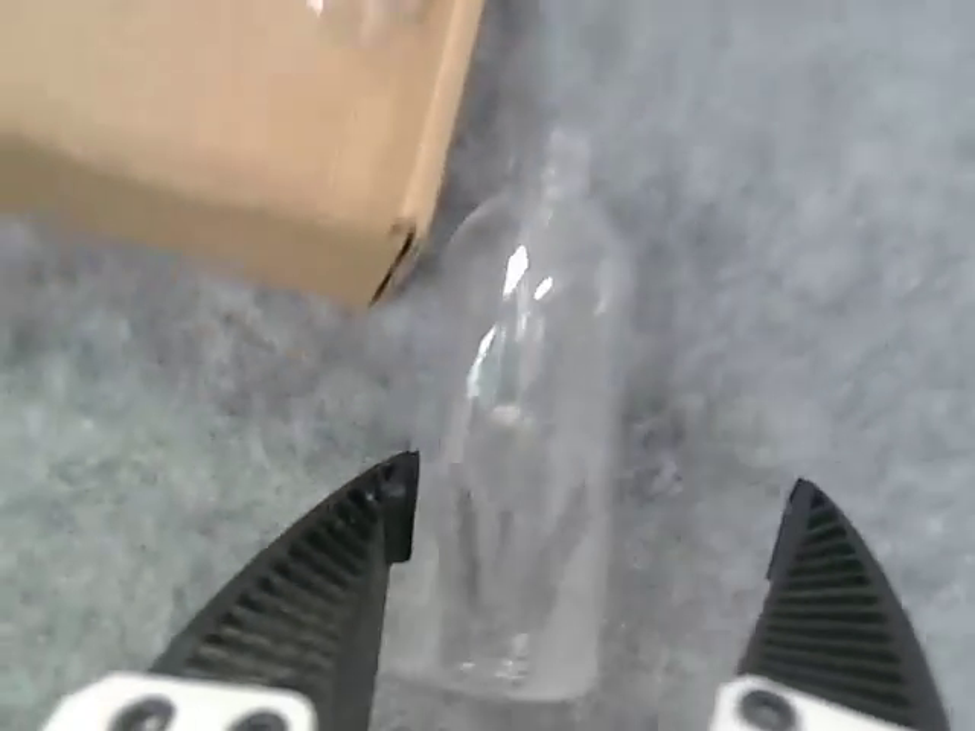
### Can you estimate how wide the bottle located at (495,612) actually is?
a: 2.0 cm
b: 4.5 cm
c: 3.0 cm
b

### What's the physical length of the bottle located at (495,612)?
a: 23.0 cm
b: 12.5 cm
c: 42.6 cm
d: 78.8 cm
b

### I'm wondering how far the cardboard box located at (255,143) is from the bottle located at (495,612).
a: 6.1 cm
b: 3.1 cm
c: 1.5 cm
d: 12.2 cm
d

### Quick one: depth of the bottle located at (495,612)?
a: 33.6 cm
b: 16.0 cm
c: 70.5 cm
b

